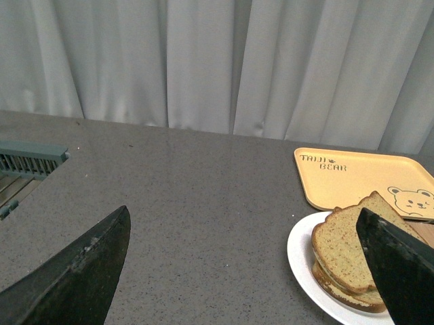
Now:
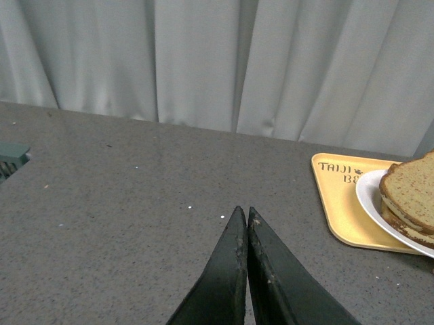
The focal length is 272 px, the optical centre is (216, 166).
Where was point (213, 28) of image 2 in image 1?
[213, 51]
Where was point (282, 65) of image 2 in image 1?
[268, 78]
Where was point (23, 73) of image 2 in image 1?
[57, 90]
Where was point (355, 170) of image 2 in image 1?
[329, 160]
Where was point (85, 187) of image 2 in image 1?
[117, 176]
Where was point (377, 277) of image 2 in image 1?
hidden
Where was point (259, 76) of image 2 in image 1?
[250, 87]
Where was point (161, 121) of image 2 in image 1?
[170, 126]
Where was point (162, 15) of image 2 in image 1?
[173, 42]
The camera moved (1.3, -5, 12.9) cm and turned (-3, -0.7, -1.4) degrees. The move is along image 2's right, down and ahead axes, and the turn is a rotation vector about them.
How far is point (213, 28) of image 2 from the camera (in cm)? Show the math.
Match in image 1: (213, 51)
Lens distortion: small
With the camera's turn undone = (213, 51) rotated by (3, 0.7, 1.4) degrees = (219, 34)
Disparity in x = 219 - 213 = 6 px, too small to triangulate
Estimated depth ≈ 49.5 cm
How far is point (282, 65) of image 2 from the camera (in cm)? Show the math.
Match in image 1: (268, 78)
Lens distortion: small
With the camera's turn undone = (268, 78) rotated by (3, 0.7, 1.4) degrees = (275, 63)
Disparity in x = 275 - 282 = -7 px, too small to triangulate
Estimated depth ≈ 51.1 cm
